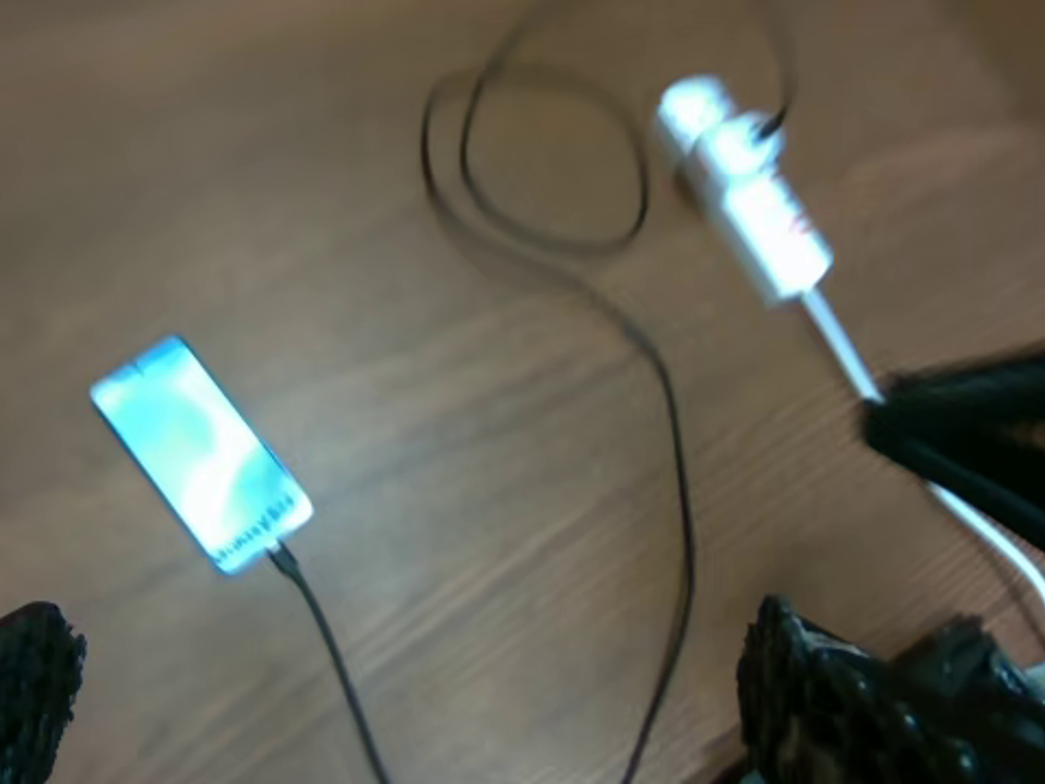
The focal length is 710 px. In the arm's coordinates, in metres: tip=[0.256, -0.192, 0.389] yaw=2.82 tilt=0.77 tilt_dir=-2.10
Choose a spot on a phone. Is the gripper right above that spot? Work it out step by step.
Phone: pixel (229, 488)
Where the gripper would land: (298, 616)
Gap right in the image ≈ -0.052 m
Gap up in the image ≈ 0.082 m
Image right, in the arm's axes = (cos(yaw), sin(yaw)) = (cos(2.82), sin(2.82)) = (-0.949, 0.316)
Image up, in the arm's axes = (-sin(yaw), cos(yaw)) = (-0.316, -0.949)
Move = gap right · image right + gap up · image up = -0.052 · (-0.949, 0.316) + 0.082 · (-0.316, -0.949) = (0.023, -0.094) m
Target = tip + move = (0.256, -0.192) + (0.023, -0.094) = (0.279, -0.286) m
Distance to move = √(0.023² + (-0.094)²) = 0.097 m
Lined up (within 0.02 m)? 0.097 ≥ 0.02, so no
